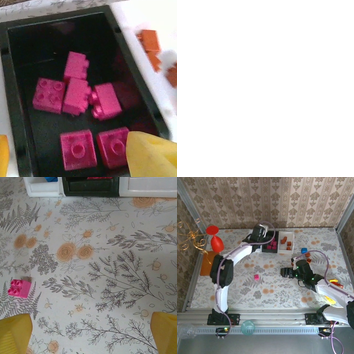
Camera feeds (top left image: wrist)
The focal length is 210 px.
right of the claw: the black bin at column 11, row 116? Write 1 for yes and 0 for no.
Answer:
0
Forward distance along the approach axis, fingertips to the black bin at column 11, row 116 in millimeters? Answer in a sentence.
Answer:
In the gripper's forward direction, the gap from the tips to the black bin at column 11, row 116 measures 60 millimetres.
